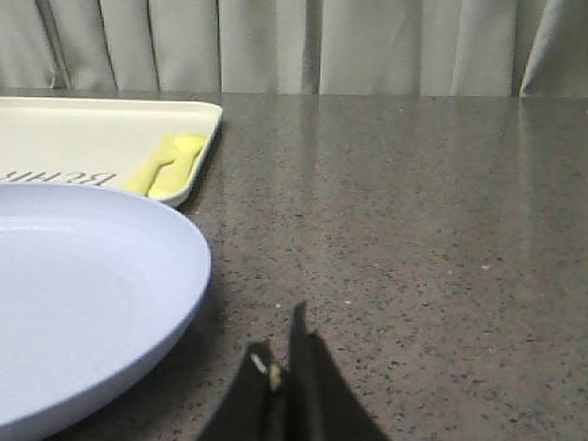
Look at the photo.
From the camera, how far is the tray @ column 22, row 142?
555 mm

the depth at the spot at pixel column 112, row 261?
356 mm

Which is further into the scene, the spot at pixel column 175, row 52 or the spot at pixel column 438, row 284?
The spot at pixel column 175, row 52

